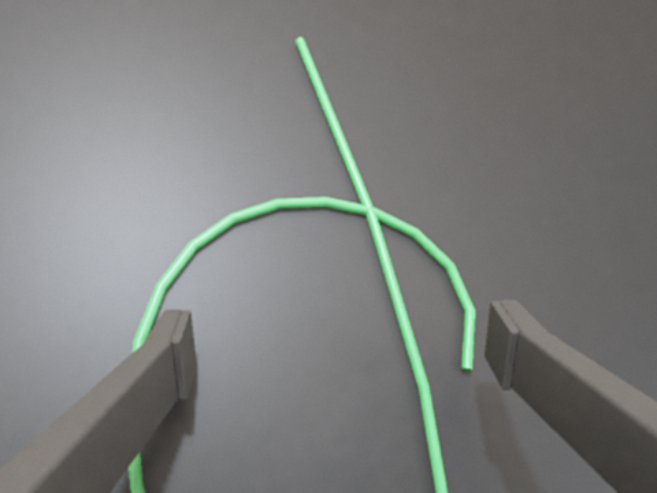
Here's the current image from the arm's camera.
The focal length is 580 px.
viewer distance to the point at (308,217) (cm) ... 19
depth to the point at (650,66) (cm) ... 26
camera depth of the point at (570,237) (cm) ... 21
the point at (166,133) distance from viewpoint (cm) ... 19
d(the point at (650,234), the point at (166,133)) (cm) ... 18
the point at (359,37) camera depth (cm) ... 23
